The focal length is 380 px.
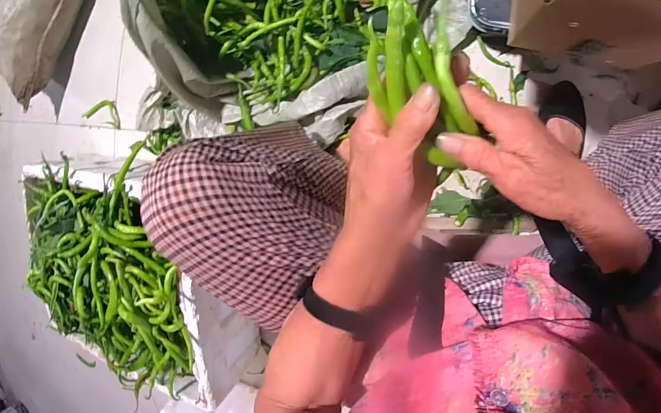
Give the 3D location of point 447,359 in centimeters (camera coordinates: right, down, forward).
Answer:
(8.8, 12.2, 27.2)

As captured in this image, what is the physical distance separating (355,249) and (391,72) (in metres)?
0.129

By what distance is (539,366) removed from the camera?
230 mm

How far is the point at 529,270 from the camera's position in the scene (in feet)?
1.217

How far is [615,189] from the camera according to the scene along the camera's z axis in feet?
1.170

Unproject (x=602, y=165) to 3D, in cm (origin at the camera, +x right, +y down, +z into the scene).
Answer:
(34.0, -5.1, 38.6)

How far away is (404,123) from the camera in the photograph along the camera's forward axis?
0.246 meters

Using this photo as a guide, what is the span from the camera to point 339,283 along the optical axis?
29.1cm

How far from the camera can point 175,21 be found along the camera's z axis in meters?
0.612

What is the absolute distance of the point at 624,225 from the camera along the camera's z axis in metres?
0.208

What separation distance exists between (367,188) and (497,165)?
0.294 ft

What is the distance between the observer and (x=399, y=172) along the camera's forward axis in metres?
0.251

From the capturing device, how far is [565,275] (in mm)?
282

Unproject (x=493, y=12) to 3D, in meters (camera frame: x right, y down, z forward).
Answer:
(0.235, -0.295, 0.479)

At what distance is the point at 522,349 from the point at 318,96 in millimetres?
500
